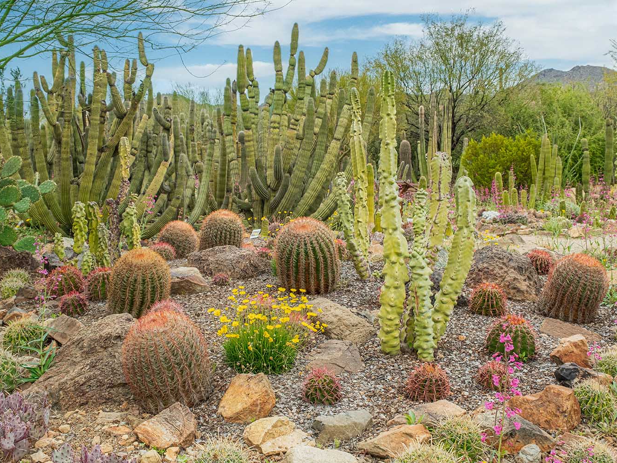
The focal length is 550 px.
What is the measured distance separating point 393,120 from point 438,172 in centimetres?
68

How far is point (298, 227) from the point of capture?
5.61 metres

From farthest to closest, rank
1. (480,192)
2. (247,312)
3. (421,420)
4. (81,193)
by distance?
(480,192)
(81,193)
(247,312)
(421,420)

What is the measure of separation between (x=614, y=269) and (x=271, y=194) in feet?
19.4

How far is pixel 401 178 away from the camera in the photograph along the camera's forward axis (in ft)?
52.3

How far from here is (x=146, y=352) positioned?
346 centimetres

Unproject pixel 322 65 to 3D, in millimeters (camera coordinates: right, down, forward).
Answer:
(293, -3498, 11690)

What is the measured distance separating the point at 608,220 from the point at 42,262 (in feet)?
31.6

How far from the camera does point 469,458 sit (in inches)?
120

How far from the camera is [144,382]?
3.49m

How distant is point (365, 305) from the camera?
5.37 meters

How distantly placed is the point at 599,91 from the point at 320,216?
96.8 feet

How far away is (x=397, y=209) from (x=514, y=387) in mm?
1873

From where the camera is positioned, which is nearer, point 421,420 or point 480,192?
point 421,420

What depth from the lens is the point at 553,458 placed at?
2.87 metres

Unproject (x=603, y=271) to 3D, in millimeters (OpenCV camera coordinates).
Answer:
(2814, 377, 5290)

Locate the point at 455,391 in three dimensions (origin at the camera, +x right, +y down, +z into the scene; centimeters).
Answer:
(102, 111, 382)

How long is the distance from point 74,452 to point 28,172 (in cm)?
728

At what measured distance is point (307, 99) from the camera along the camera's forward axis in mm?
10727

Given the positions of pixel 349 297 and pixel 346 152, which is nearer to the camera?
pixel 349 297

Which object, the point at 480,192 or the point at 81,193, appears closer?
the point at 81,193

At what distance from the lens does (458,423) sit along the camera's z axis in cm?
315

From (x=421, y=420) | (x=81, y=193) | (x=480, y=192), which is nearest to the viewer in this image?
(x=421, y=420)
